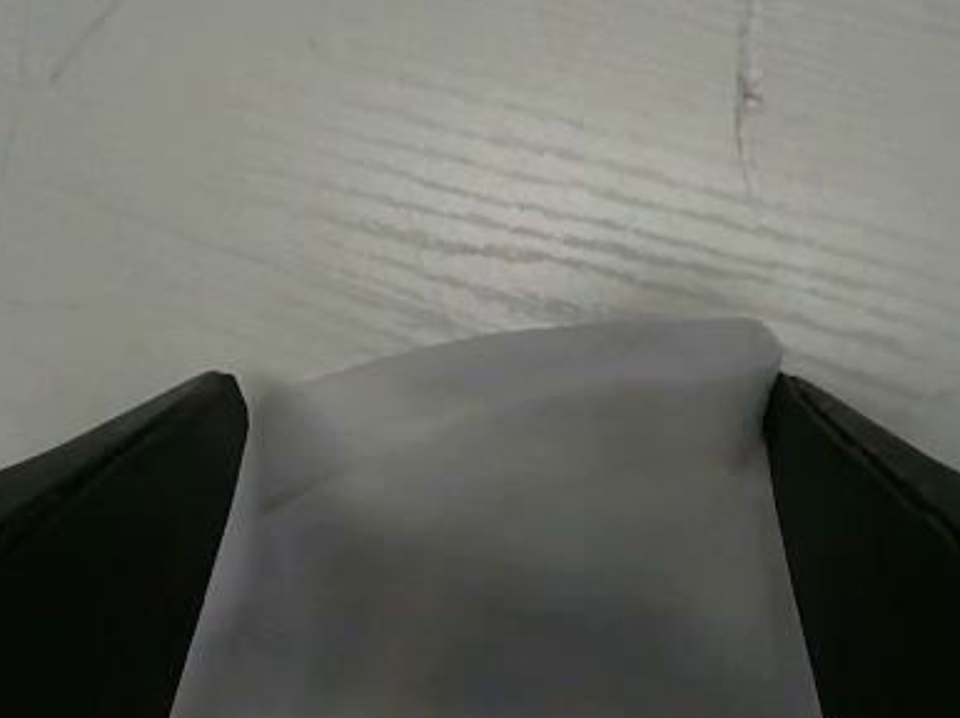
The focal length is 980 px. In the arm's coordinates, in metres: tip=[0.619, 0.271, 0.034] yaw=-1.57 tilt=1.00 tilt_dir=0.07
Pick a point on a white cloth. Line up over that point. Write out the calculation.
White cloth: at (497, 644)
Going straight down, the gripper lands at: (511, 400)
Offset right in the image ≈ -0.003 m
Offset up in the image ≈ -0.039 m
Image right, in the arm's axes = (cos(yaw), sin(yaw)) = (cos(-1.57), sin(-1.57)) = (0.001, -1.000)
Image up, in the arm's axes = (-sin(yaw), cos(yaw)) = (1.000, 0.001)
Move = offset right * image right + offset up * image up = -0.003 * (0.001, -1.000) + (-0.039) * (1.000, 0.001) = (-0.039, 0.003) m
New position = tip + move = (0.619, 0.271) + (-0.039, 0.003) = (0.580, 0.274) m
Length of the move = sqrt((-0.039)^2 + 0.003^2) = 0.039 m
Already lined up (within 0.02 m)? 0.039 >= 0.02, so no
